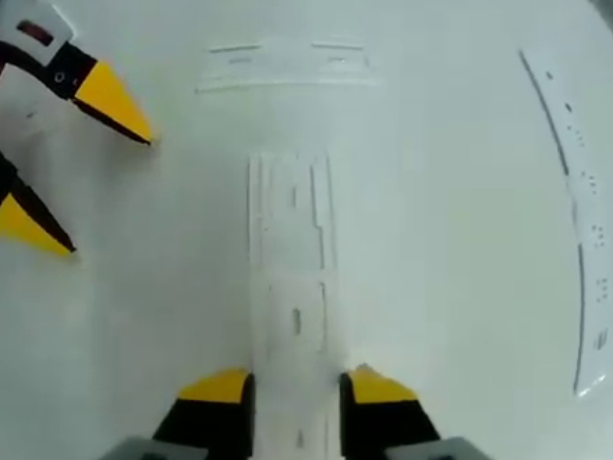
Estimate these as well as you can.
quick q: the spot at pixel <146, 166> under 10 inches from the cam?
yes
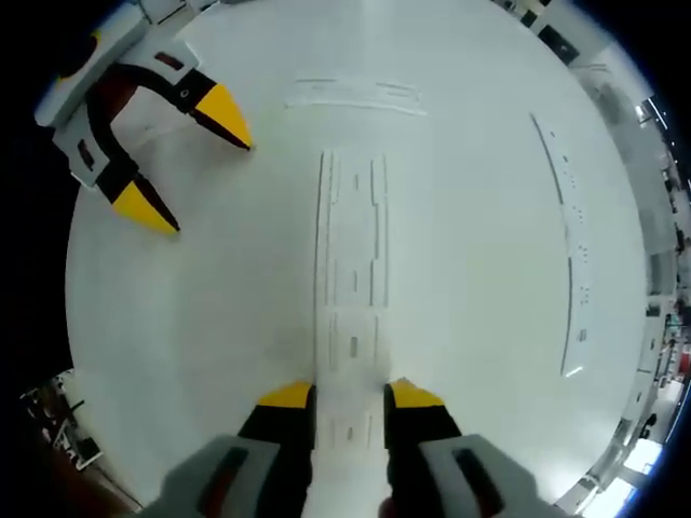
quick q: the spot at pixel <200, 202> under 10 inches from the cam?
yes
